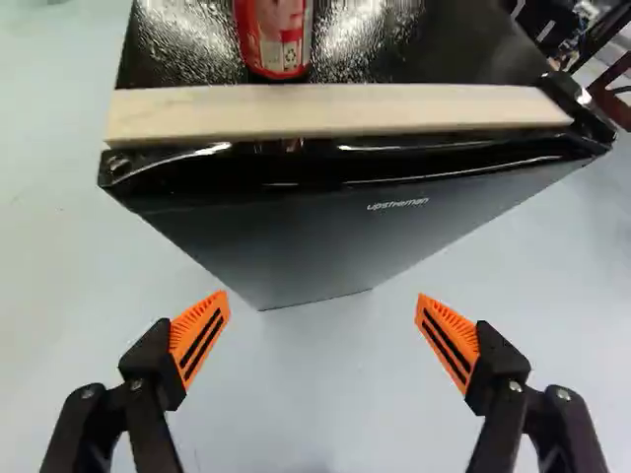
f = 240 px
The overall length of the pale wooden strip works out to 425 mm.
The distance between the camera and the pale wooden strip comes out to 200 mm.
